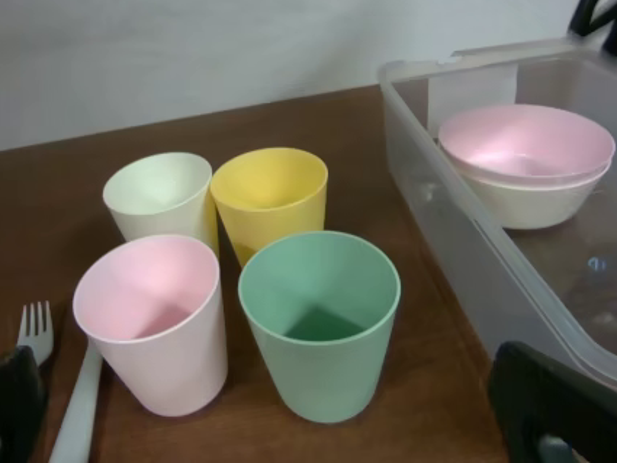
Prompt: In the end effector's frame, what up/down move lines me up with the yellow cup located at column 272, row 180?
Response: down: 65 millimeters

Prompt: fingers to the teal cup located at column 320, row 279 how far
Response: 176 millimeters

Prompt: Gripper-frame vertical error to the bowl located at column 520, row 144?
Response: down: 58 millimeters

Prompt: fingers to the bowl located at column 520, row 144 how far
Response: 379 millimeters

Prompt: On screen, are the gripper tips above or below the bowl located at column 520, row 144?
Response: below

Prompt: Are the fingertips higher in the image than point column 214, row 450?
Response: yes

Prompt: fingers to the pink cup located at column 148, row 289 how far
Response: 202 millimeters

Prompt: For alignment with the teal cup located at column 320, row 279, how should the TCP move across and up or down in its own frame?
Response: right: 28 millimeters, down: 85 millimeters

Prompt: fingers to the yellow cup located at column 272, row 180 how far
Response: 255 millimeters

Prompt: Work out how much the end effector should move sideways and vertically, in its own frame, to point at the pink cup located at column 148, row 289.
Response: left: 73 millimeters, down: 99 millimeters

